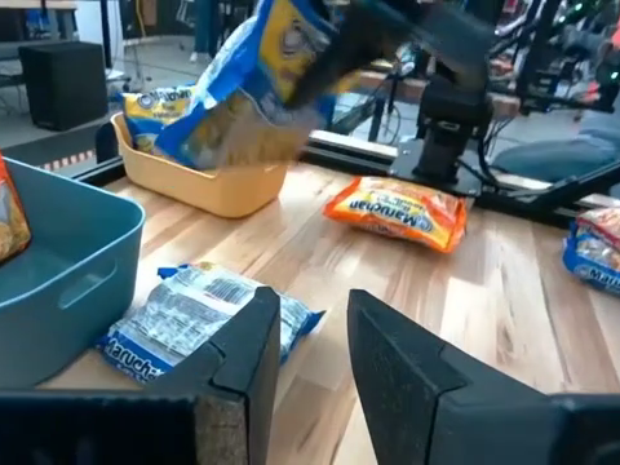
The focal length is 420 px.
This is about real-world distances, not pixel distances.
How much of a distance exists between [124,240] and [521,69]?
1.74 metres

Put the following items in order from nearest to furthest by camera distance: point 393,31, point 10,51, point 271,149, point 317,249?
point 393,31 → point 271,149 → point 317,249 → point 10,51

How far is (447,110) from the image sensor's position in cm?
54.0

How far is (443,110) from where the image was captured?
0.54 m

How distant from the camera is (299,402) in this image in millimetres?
271

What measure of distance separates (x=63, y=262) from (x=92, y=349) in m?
0.11

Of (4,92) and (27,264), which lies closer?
(27,264)

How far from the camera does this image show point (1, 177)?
337 mm

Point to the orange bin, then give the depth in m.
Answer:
(208, 181), 0.446 m

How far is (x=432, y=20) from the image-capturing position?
0.730ft

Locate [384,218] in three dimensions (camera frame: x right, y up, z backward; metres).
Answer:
(0.079, 0.014, -0.455)

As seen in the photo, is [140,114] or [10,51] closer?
[140,114]

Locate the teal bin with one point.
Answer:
(58, 270)

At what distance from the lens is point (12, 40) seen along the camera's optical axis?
343.6 centimetres

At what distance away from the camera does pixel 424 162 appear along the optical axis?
0.60 meters

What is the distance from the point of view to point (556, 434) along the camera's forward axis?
0.134ft

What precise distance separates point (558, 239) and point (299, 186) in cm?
33.4

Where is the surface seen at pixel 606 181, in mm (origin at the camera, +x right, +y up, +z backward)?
(363, 62, -536)

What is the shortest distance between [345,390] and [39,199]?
29.3 cm
